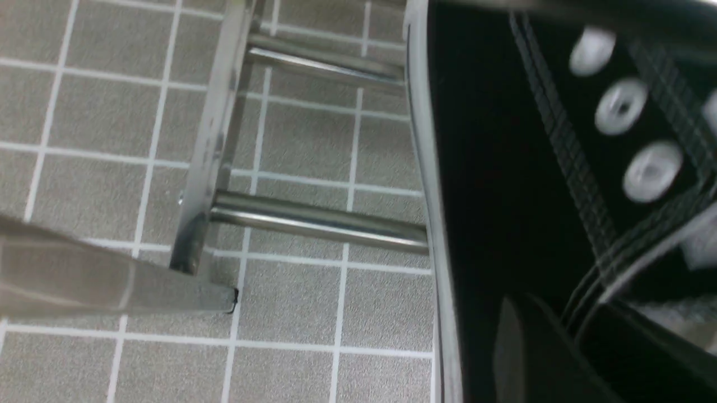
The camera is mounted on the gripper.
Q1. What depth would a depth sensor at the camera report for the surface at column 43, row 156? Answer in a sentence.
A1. From where the picture was taken, the surface at column 43, row 156 is about 22.7 cm away.

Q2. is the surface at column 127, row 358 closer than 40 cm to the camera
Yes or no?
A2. yes

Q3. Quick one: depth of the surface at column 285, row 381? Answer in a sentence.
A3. Judging by eye, the surface at column 285, row 381 is 22.7 cm from the camera.

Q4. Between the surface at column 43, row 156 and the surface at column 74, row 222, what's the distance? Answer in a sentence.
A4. The estimated distance from the surface at column 74, row 222 to the surface at column 43, row 156 is 3.4 cm.

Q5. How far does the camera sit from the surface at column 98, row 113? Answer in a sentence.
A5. Relative to the camera, the surface at column 98, row 113 sits at a depth of 23.6 cm.

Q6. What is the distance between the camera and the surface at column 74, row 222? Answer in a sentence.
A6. The camera's distance to the surface at column 74, row 222 comes out to 22.4 cm.

